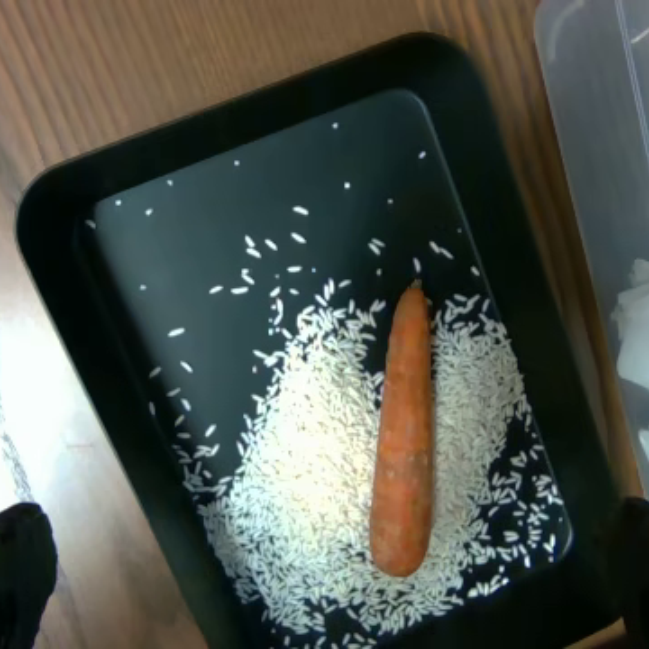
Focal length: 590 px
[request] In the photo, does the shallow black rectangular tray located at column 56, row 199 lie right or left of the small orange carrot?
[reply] left
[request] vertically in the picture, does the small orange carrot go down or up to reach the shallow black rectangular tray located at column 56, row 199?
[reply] up
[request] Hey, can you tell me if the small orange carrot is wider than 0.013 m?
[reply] yes
